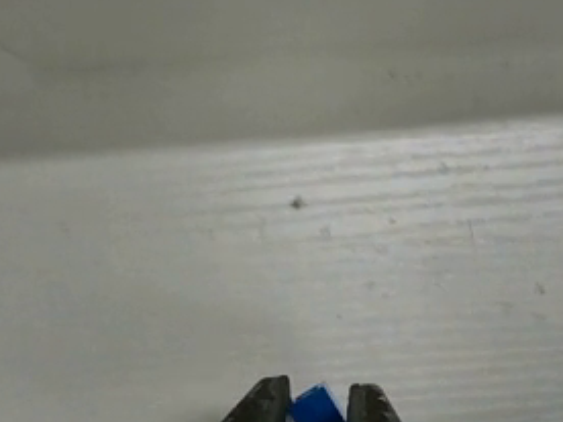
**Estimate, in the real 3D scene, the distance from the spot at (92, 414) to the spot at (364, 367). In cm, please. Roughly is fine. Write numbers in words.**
six centimetres

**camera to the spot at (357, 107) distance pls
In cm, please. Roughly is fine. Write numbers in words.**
eighteen centimetres

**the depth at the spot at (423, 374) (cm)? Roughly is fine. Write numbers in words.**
seventeen centimetres

